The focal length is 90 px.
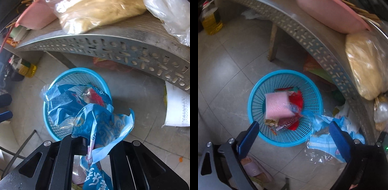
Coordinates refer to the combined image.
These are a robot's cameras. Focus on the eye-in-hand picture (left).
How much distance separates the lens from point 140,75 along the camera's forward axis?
38.5 centimetres

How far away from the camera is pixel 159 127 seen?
1.007 ft

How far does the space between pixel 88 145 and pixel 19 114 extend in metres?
1.098

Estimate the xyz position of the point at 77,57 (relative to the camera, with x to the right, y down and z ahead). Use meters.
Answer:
(-0.118, -0.256, 0.562)

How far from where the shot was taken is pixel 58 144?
72 mm

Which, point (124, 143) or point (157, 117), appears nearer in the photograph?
point (124, 143)

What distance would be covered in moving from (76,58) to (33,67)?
1.828 ft

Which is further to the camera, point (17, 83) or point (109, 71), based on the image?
point (17, 83)

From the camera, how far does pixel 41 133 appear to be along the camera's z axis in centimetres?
53.9

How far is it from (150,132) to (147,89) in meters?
0.196

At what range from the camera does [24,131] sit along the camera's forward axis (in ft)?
2.110

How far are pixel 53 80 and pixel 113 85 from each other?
17.76 inches

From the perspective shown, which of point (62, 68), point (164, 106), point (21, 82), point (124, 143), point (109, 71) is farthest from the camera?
point (21, 82)

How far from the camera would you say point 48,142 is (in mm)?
64

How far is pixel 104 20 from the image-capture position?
80 mm

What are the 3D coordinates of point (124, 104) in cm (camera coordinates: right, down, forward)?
(13.5, 4.1, 39.3)

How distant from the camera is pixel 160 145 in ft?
0.925
